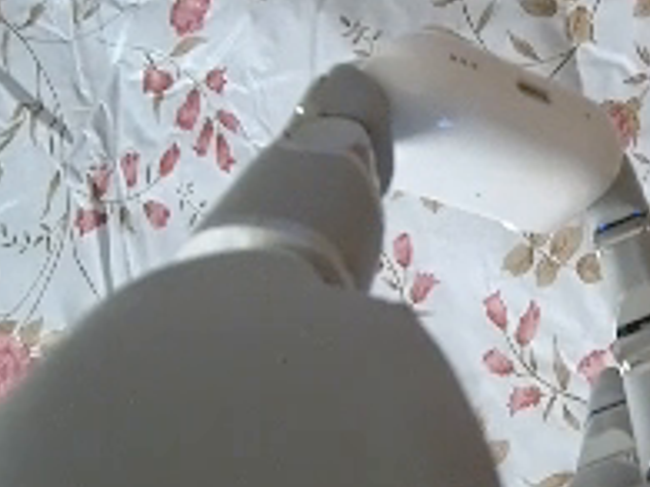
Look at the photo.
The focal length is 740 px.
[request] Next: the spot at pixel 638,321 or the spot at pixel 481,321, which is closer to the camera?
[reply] spot at pixel 638,321
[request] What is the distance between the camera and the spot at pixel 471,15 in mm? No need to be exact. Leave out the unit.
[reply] 478
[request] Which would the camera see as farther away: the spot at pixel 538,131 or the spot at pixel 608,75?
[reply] spot at pixel 608,75
